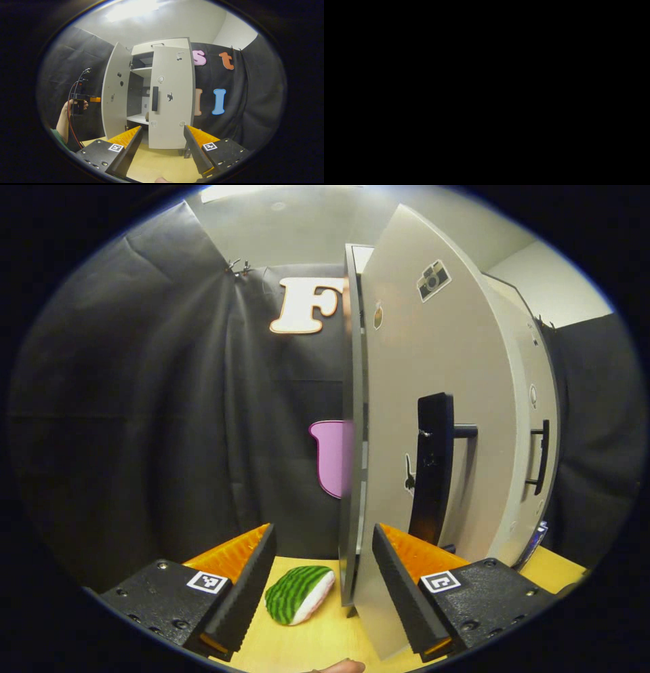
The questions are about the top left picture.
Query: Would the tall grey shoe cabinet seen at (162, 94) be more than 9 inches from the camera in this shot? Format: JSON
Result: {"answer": true}
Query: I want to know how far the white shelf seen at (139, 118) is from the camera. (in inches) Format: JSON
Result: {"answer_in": 25.1}
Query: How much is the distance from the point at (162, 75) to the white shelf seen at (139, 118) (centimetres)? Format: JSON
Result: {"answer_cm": 44.1}
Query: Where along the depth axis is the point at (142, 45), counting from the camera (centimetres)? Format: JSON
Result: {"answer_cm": 60.7}
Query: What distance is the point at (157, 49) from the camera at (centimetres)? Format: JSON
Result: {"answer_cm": 47.8}
